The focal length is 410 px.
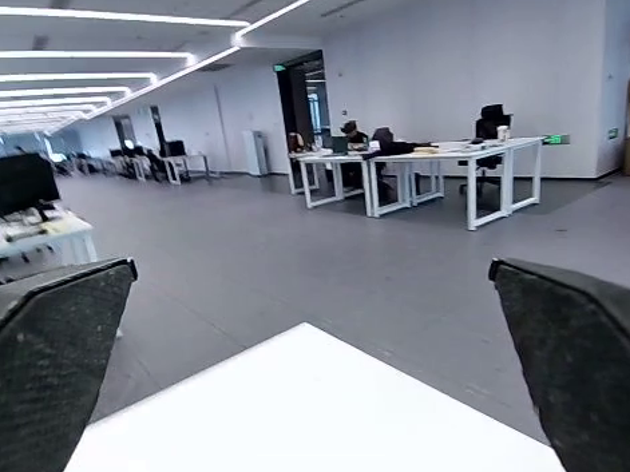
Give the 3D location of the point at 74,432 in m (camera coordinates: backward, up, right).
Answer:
(-0.079, -0.039, -0.047)

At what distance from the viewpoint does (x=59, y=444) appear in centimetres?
7.5

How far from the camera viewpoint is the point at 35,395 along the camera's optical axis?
0.070 metres

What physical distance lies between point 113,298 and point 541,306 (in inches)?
3.56

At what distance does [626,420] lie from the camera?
5.8 cm

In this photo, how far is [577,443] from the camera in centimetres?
6.9

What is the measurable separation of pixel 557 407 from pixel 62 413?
0.092m

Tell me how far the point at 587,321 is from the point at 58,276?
0.092 meters

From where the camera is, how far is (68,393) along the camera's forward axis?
7.7 centimetres

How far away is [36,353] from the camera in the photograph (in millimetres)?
70

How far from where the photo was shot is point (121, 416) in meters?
0.649

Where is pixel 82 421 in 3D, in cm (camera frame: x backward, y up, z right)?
(-8.2, -3.8, -4.7)

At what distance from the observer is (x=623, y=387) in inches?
2.28

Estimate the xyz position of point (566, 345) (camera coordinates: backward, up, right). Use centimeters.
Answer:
(-7.0, -1.9, 4.4)

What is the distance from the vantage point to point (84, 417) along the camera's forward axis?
3.27 inches

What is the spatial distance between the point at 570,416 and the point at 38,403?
0.094 meters
